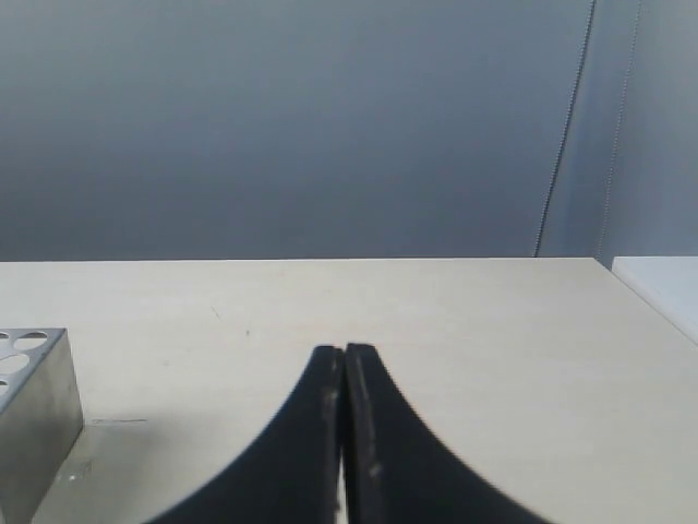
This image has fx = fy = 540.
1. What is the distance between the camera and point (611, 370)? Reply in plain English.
About 48.7cm.
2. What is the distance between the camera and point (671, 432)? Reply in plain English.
About 41.6cm.
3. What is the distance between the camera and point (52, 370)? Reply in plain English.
About 36.4cm.
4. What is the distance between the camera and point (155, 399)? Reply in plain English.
About 44.9cm.
